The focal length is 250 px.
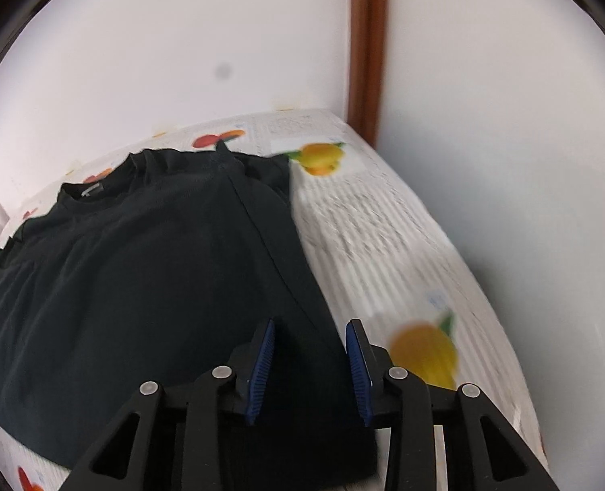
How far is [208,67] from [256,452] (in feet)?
1.64

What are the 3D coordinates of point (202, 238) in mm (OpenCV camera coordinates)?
(-77, -6, 179)

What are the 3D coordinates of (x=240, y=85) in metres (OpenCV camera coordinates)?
(-0.113, -0.291, 0.372)

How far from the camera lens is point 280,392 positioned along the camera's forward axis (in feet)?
0.36

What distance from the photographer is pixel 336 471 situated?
3.26 inches

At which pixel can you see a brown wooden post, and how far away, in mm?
(367, 65), 358 mm

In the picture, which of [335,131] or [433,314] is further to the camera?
[335,131]

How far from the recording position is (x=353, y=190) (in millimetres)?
244

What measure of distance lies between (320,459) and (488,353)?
13.9 centimetres

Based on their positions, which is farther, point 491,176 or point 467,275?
point 491,176

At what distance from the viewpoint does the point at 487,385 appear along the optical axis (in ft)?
0.38

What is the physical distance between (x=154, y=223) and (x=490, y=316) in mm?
292

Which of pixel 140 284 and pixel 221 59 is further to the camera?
pixel 221 59

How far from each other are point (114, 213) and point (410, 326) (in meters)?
0.29

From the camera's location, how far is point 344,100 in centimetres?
43.6

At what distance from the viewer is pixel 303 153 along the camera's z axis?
29.2 centimetres

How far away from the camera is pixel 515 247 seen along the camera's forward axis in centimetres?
20.9

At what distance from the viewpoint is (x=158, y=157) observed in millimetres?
273
